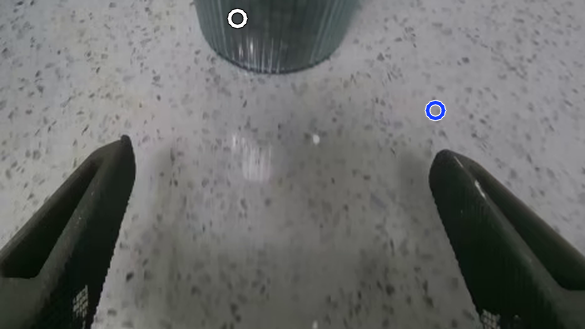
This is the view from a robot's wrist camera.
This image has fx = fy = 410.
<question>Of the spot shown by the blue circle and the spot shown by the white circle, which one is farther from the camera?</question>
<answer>the spot shown by the blue circle</answer>
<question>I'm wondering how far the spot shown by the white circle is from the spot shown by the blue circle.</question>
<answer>about 93 mm</answer>
